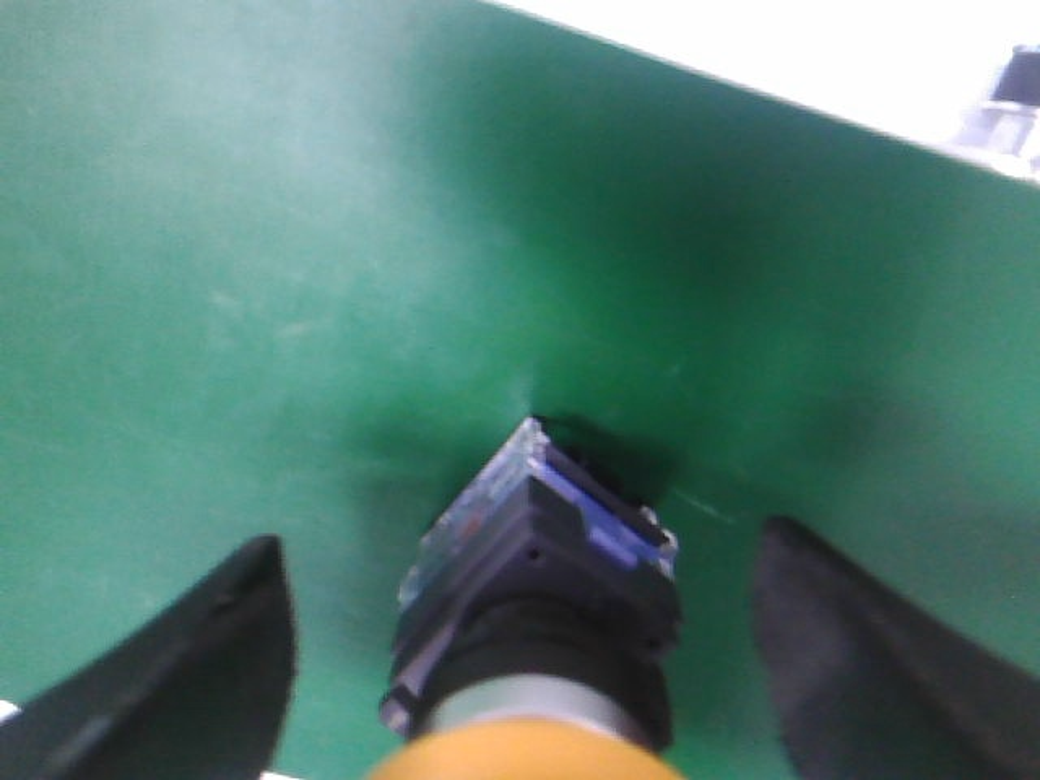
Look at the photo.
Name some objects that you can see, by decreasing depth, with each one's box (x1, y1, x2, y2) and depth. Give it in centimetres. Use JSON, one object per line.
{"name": "silver metal part", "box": [946, 46, 1040, 180], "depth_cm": 16.6}
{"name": "silver metal part", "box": [418, 674, 650, 748], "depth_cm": 9.6}

